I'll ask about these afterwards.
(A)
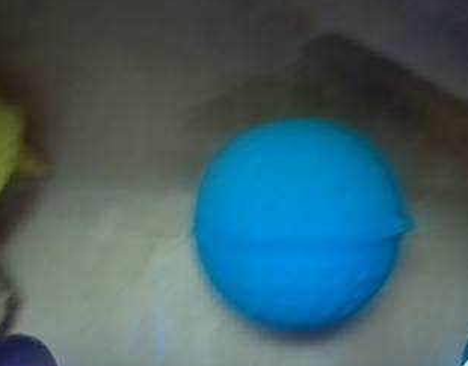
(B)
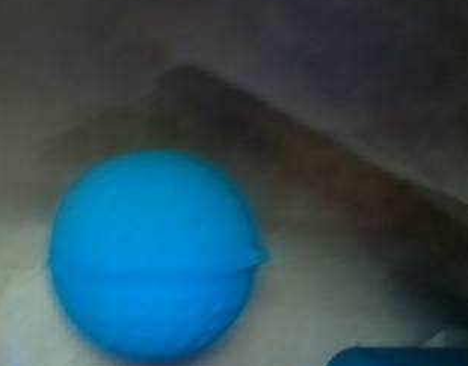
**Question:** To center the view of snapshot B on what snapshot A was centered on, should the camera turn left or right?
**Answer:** left

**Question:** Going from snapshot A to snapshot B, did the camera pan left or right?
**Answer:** right

